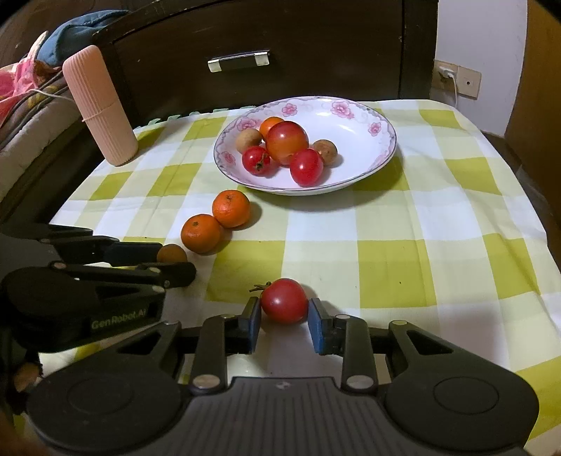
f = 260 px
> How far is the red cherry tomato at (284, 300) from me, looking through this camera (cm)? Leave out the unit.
14.0
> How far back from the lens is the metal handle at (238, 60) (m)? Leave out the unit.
0.295
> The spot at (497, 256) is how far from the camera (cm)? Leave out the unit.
16.2
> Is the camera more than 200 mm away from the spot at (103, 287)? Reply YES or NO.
NO.
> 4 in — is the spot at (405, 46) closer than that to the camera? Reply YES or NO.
NO.
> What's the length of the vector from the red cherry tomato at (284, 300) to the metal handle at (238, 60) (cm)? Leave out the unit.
33.1
